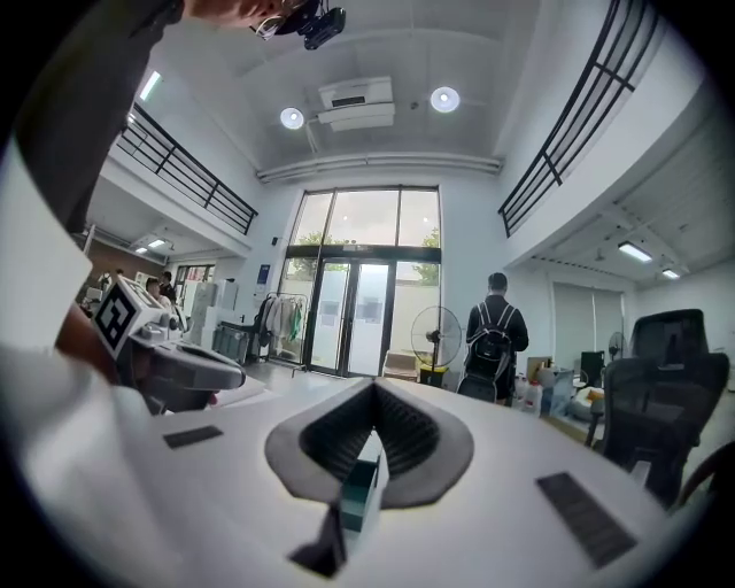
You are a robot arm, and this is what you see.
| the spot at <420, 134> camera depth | 3.370 m |
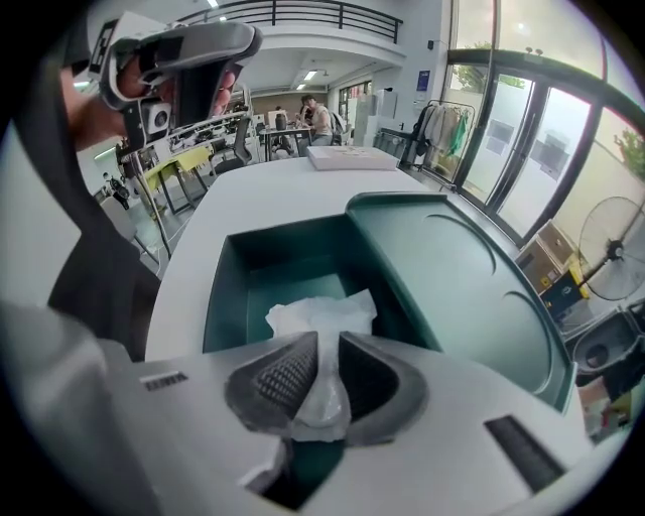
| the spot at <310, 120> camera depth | 1.821 m |
